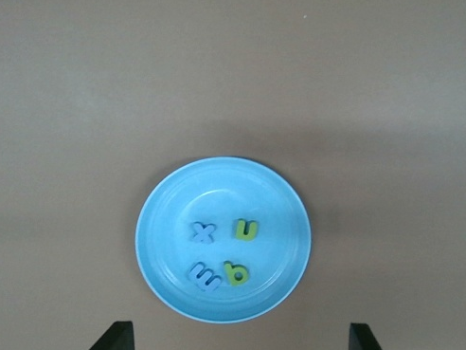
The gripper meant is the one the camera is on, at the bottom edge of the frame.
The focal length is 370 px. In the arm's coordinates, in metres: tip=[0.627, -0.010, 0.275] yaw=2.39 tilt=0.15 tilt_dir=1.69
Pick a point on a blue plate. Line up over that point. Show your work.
Blue plate: pixel (224, 236)
Going straight down, the gripper lands at: (229, 215)
Offset right in the picture ≈ -0.005 m
Offset up in the picture ≈ -0.025 m
Picture right, in the arm's axes = (cos(yaw), sin(yaw)) = (cos(2.39), sin(2.39)) = (-0.731, 0.683)
Picture up, in the arm's axes = (-sin(yaw), cos(yaw)) = (-0.683, -0.731)
Move = offset right * picture right + offset up * picture up = -0.005 * (-0.731, 0.683) + (-0.025) * (-0.683, -0.731) = (0.021, 0.015) m
Target = tip + move = (0.627, -0.010) + (0.021, 0.015) = (0.648, 0.005) m
Length of the move = sqrt(0.021^2 + 0.015^2) = 0.026 m
Lined up before the move (within 0.02 m)? 0.026 >= 0.02, so no
